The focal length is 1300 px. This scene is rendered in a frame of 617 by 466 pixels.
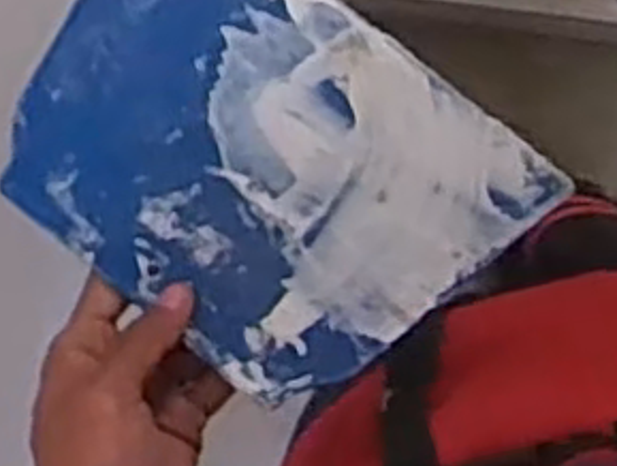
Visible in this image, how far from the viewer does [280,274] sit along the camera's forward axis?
20.84 inches

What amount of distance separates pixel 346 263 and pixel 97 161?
0.112m

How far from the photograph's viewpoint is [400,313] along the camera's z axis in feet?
1.702

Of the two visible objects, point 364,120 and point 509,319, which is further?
point 509,319

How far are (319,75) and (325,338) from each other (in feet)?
0.358

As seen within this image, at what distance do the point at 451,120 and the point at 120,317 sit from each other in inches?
6.14

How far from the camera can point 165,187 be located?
543 millimetres

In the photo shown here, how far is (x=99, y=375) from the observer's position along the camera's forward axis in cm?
51.3

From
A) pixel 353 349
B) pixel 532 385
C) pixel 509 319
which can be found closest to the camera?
pixel 353 349

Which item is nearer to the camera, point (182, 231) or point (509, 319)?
point (182, 231)

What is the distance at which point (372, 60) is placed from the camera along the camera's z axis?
53.7 cm

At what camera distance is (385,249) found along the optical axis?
20.62 inches

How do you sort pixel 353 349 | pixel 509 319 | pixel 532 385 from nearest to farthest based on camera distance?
pixel 353 349 < pixel 532 385 < pixel 509 319

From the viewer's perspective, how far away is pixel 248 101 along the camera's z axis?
1.785 ft

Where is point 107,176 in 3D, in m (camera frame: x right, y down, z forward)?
(-0.082, -0.023, 0.546)

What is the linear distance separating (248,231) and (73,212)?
0.236 feet

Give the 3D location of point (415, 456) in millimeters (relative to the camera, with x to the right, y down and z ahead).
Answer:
(44, 92, 535)

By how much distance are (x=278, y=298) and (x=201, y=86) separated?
9.5cm

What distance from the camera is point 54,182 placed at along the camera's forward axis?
0.547 meters

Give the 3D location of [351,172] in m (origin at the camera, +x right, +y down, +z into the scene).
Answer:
(0.017, -0.025, 0.533)

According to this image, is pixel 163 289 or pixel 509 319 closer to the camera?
pixel 163 289

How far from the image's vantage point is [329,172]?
0.534 m

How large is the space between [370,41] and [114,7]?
0.110 m
